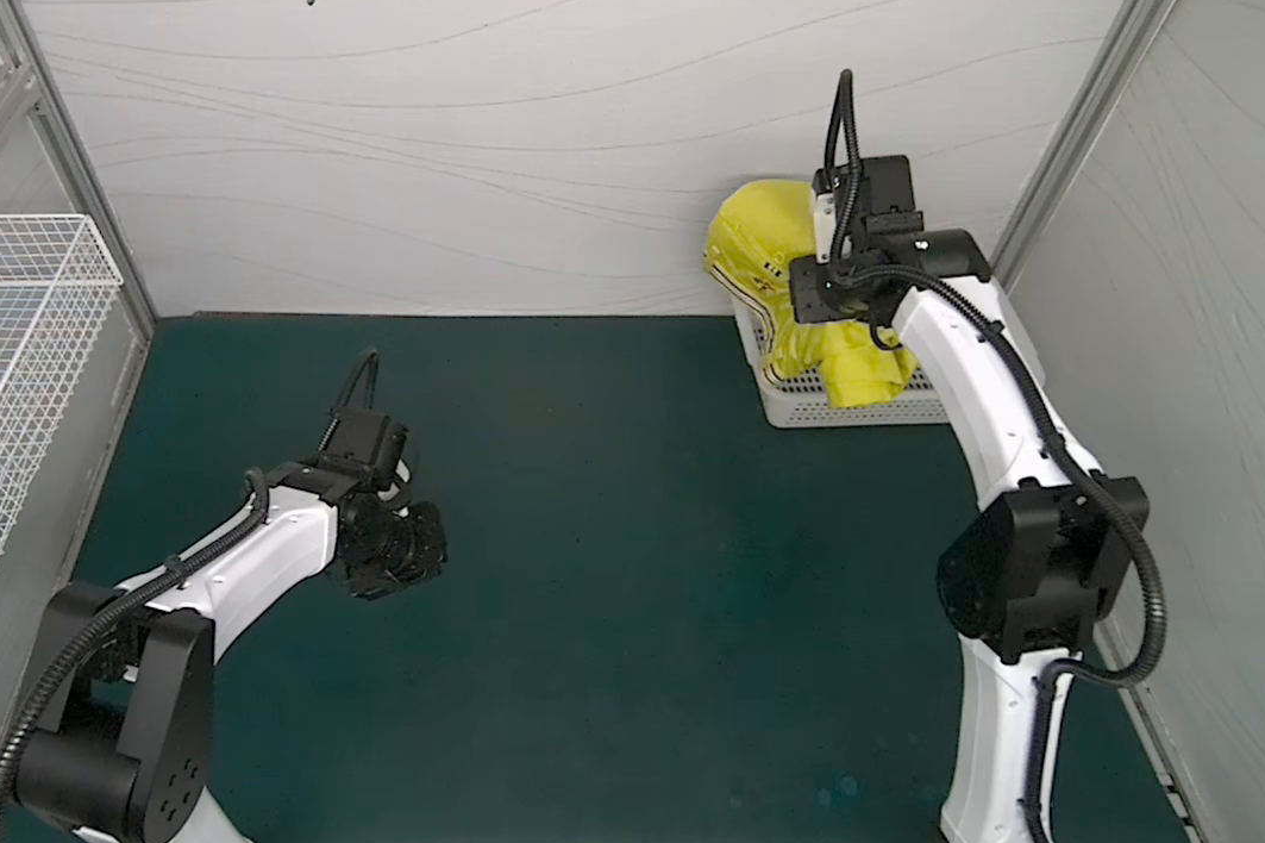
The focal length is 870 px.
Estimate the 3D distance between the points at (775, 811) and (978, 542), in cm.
39.4
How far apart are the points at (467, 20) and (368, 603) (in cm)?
61.7
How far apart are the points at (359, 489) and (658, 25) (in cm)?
59.9
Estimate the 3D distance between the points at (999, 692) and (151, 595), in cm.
55.7
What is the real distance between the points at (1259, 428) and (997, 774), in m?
0.445
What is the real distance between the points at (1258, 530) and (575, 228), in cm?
78.8
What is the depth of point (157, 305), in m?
1.244
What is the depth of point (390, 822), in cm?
81.9
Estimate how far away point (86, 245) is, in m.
0.776
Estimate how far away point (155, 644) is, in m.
0.463
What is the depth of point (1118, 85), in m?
0.960
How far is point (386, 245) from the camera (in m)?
1.152
